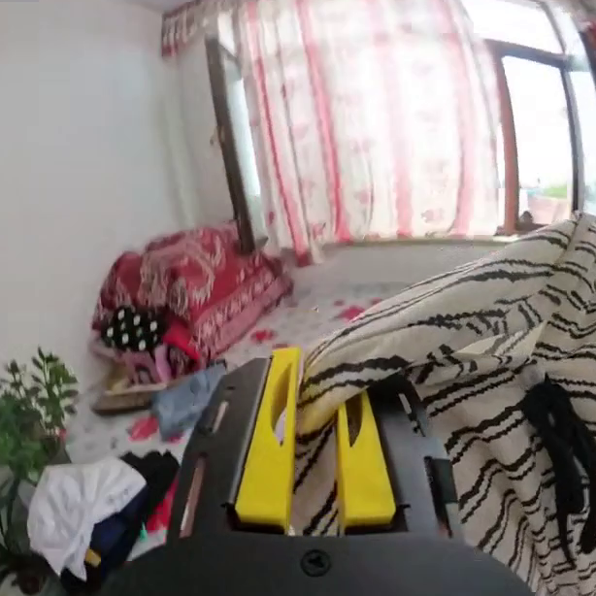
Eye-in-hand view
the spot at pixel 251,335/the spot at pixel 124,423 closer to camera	The spot at pixel 124,423.
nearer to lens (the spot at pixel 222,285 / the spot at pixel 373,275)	The spot at pixel 222,285.
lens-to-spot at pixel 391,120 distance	1.41 m.
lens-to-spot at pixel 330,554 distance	0.04 m.
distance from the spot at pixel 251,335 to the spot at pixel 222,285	0.32 m.
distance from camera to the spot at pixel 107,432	0.86 m.
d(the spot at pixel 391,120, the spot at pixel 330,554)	1.85 m.
